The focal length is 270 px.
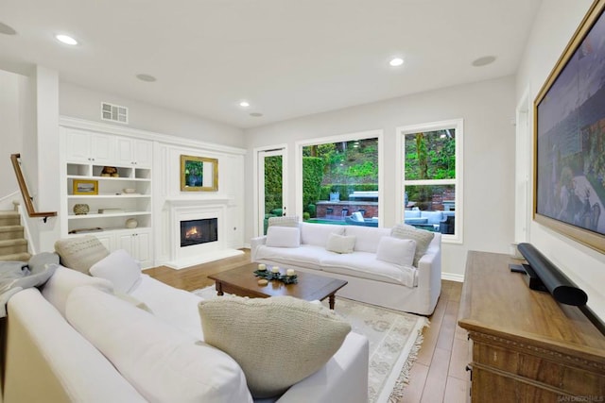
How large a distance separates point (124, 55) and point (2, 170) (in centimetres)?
364

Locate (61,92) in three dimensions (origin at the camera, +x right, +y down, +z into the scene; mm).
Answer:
(-3335, -1507, 3760)

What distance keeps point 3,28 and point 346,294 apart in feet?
14.3

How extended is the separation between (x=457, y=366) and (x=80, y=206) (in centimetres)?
494

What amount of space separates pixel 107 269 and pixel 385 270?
101 inches

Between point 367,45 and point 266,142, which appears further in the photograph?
point 266,142

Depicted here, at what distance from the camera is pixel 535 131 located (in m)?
1.97

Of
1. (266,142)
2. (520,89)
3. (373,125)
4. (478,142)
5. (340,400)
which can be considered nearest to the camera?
(340,400)

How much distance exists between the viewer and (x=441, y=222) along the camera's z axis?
4090 mm

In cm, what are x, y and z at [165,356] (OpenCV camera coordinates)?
(-40, 45, 79)

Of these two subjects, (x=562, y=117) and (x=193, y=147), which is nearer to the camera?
(x=562, y=117)

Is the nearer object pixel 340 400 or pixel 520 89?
pixel 340 400

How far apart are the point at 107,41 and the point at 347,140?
11.6 ft

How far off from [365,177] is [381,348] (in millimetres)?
3085

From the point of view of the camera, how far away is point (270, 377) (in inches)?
35.2

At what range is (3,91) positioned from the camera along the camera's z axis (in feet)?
15.4

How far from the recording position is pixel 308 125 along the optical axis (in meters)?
5.34

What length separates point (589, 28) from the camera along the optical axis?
108cm

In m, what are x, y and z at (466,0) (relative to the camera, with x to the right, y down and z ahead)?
(1.30, -1.60, 2.15)

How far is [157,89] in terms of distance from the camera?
401 centimetres

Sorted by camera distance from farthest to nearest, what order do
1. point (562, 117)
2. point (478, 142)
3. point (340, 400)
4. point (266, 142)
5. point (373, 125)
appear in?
point (266, 142) > point (373, 125) > point (478, 142) > point (562, 117) > point (340, 400)

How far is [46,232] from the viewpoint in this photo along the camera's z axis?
3.39m

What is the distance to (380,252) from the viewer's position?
323 centimetres
